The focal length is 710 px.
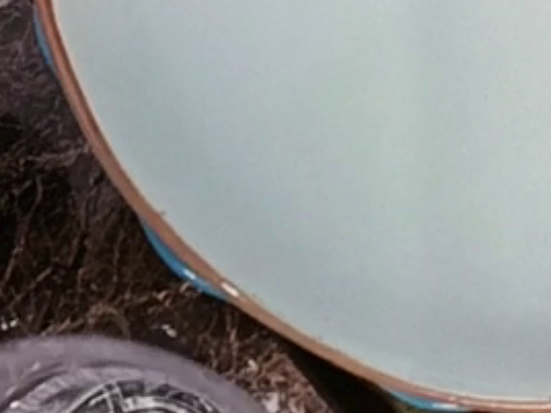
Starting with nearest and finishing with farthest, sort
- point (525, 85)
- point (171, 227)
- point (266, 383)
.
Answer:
point (171, 227) → point (525, 85) → point (266, 383)

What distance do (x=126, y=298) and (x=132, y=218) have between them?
0.072 feet

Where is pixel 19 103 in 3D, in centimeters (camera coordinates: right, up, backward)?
(-7.3, 3.0, -19.2)

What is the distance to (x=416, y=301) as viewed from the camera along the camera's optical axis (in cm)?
12.1

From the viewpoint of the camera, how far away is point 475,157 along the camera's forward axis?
0.134m

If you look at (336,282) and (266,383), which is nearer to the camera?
(336,282)

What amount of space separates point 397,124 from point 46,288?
108 mm

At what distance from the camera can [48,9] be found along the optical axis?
119 mm

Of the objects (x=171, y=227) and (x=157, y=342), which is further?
(x=157, y=342)

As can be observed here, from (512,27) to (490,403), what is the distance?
7.7 centimetres

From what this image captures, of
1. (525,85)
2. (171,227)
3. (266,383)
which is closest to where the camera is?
(171,227)

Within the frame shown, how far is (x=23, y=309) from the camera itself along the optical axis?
0.186 meters

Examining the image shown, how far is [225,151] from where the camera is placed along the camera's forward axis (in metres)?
0.123

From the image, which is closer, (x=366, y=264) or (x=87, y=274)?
(x=366, y=264)

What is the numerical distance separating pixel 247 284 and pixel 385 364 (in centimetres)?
2.6

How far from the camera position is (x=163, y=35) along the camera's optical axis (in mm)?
125

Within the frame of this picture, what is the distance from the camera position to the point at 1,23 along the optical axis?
0.639 ft

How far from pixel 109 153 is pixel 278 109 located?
32 mm

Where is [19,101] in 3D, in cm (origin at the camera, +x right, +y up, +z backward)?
(-7.3, 3.1, -19.2)

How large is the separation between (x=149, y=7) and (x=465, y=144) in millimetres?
65

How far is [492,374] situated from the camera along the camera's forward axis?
0.116 meters

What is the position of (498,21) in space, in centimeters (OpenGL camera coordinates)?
(4.6, 3.9, -14.0)

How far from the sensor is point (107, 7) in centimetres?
12.3
